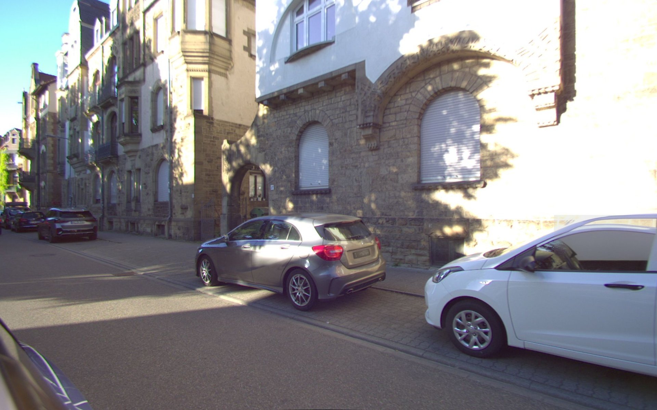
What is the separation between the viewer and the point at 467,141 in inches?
290

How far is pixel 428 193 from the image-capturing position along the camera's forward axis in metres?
7.75

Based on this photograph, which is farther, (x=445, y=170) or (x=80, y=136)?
(x=80, y=136)

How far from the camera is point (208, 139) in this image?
609 inches

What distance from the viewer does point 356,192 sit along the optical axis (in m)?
9.11

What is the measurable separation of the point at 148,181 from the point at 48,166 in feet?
83.0

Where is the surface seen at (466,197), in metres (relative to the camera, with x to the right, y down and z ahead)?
(3.02, -0.13, 7.18)

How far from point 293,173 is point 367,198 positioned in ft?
9.52

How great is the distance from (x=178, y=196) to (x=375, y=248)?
41.6 ft

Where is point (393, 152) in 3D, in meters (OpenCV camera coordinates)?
(1.70, -1.22, 8.33)

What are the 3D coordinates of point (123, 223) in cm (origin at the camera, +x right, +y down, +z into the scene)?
(-1180, 115, 2017)

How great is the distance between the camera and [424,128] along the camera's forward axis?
26.2 feet

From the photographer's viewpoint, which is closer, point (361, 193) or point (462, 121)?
point (462, 121)

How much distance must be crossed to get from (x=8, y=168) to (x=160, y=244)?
2344 inches

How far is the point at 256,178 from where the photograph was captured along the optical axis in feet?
58.6

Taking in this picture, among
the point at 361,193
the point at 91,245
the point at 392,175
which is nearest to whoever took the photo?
the point at 392,175

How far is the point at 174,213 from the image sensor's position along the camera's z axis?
16060 millimetres

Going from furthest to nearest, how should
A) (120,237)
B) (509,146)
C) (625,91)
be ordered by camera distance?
(120,237)
(509,146)
(625,91)

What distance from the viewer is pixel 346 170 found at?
9274 millimetres

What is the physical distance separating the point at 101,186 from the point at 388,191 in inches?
873

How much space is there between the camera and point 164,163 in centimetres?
1725

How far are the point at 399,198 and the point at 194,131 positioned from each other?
415 inches

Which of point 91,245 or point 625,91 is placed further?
point 91,245
